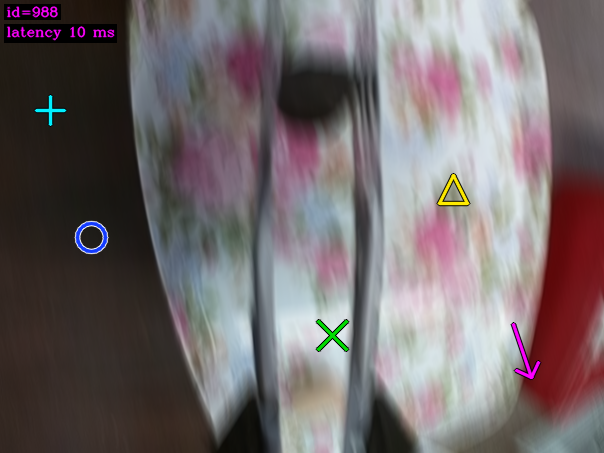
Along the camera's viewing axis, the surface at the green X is 15.4 cm out.
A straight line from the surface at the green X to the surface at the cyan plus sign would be 17.1 cm long.
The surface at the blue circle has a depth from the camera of 11.7 cm.
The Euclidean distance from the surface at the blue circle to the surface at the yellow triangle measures 17.6 cm.
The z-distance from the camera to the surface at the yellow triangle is 15.2 cm.
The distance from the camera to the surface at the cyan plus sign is 9.9 cm.
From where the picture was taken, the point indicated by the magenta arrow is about 19.3 cm away.
